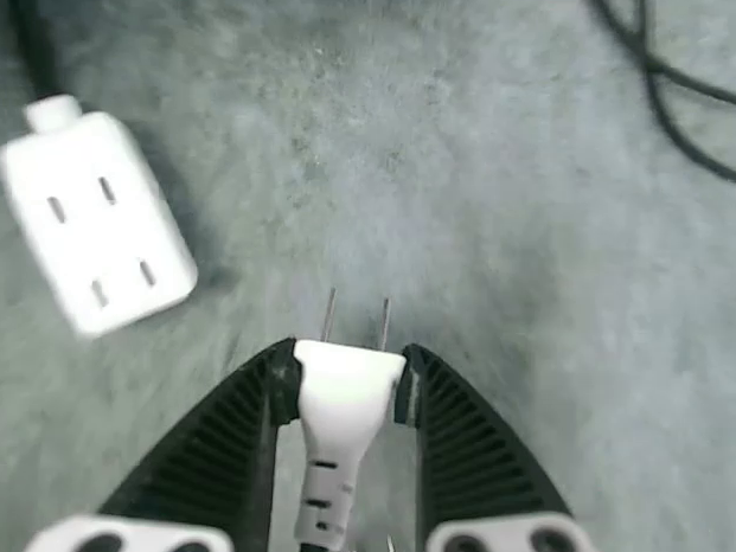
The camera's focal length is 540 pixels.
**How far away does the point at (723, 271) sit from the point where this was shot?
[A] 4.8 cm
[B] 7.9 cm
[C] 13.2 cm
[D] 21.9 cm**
D

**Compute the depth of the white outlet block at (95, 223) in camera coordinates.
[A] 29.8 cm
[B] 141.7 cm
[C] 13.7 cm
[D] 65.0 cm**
C

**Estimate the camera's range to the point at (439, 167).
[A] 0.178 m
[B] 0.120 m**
A

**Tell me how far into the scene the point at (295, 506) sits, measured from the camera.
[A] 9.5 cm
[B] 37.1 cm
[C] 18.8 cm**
C

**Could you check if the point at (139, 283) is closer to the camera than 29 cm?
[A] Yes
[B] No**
A

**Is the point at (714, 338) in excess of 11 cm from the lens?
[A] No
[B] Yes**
B

